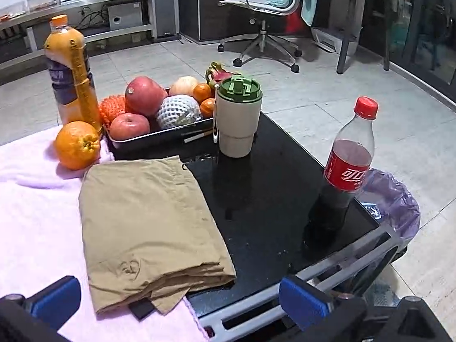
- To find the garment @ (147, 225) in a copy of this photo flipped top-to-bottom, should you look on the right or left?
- left
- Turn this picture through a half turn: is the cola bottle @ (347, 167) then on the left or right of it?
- left
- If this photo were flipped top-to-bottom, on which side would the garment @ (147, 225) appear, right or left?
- left
